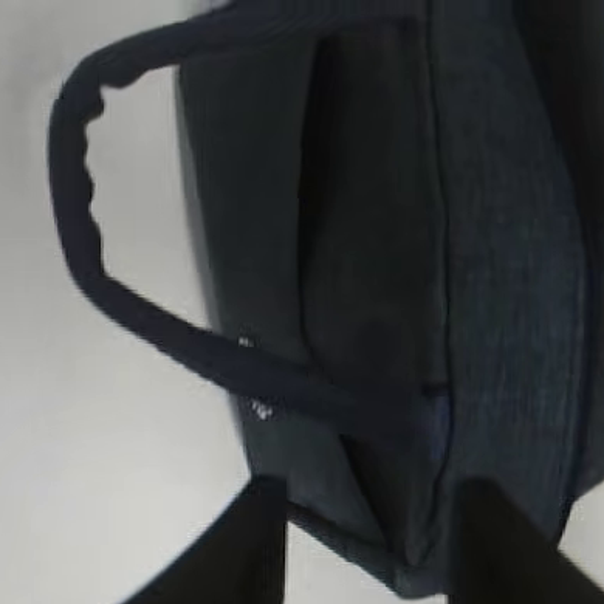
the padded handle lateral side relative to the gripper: left
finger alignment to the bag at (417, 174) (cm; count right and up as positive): (1, 4)
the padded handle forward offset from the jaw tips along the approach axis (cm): 11
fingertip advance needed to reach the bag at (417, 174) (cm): 11
